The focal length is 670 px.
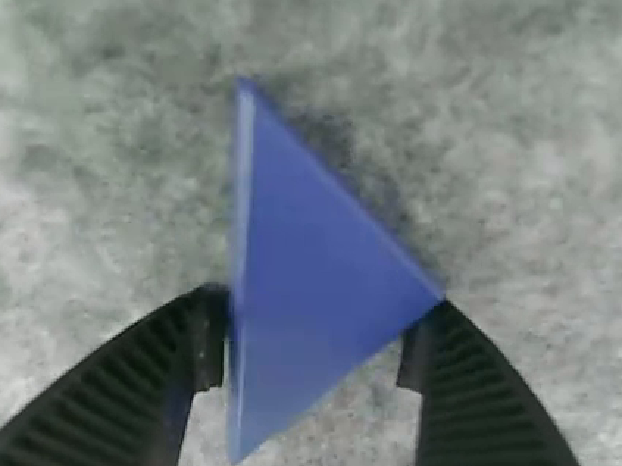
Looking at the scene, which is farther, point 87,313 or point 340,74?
point 87,313

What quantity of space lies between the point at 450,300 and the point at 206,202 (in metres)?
0.05

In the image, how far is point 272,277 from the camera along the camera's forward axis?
0.383 ft

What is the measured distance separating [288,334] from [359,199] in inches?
1.10

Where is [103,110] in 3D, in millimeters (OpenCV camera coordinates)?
(-34, -20, 107)

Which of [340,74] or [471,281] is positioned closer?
[340,74]

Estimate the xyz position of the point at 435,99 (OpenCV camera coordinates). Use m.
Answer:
(0.020, -0.022, 0.108)

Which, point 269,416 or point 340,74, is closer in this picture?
point 340,74

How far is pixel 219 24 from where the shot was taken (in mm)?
100

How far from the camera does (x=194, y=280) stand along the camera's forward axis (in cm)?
12.4

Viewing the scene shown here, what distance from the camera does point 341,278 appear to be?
118mm

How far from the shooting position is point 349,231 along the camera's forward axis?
0.12 m

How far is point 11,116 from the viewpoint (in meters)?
0.11

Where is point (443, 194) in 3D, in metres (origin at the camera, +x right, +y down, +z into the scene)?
(0.023, -0.007, 0.119)

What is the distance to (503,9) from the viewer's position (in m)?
0.10

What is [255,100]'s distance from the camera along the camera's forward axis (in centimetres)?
10.4

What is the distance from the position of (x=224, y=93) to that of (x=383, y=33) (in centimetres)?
2.7

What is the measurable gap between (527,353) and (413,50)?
6.9 cm

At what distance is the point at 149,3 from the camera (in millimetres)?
97

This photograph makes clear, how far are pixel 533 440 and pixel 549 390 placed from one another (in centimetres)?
5.4
